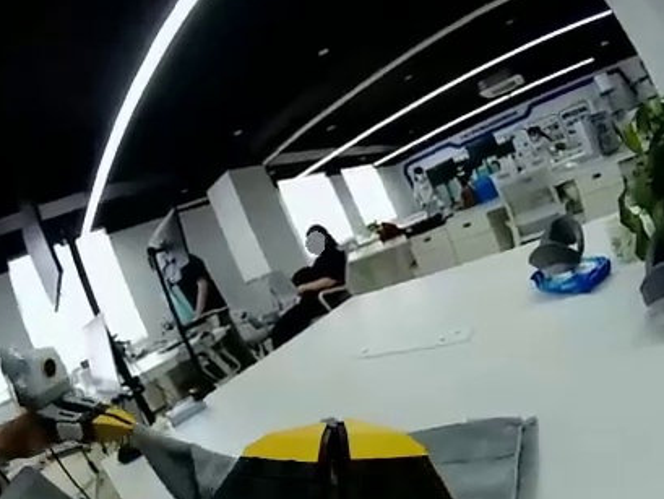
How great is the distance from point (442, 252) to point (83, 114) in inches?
134.02

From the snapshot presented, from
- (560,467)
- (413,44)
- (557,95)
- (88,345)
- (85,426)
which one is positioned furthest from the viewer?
(557,95)

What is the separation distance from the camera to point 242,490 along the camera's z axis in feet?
0.201

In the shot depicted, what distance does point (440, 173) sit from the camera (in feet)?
18.251

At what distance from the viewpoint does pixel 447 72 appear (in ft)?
14.880

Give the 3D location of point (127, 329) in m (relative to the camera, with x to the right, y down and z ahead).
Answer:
(-2.805, 1.063, 4.014)

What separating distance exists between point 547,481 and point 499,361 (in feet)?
0.854

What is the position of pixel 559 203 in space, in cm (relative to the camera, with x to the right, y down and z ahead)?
(175.9, -37.4, 222.5)

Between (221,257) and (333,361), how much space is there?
15.459 feet

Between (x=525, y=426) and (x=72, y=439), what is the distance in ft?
1.635

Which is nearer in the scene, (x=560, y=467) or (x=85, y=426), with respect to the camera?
(x=560, y=467)

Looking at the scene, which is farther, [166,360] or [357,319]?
[166,360]

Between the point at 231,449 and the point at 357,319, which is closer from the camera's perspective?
the point at 231,449

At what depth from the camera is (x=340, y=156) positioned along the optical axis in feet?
18.651

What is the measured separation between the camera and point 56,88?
1.752 metres

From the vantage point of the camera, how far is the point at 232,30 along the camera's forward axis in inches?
89.59

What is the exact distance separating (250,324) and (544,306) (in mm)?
3435

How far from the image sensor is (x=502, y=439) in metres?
0.279

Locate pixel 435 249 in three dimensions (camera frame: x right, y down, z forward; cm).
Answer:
(92.2, -0.6, 295.3)

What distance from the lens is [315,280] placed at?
112.41 inches

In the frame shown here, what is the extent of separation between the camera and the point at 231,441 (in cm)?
56.0

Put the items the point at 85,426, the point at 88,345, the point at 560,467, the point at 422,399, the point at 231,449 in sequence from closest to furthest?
the point at 560,467, the point at 85,426, the point at 422,399, the point at 231,449, the point at 88,345

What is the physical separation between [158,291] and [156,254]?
279.8 cm
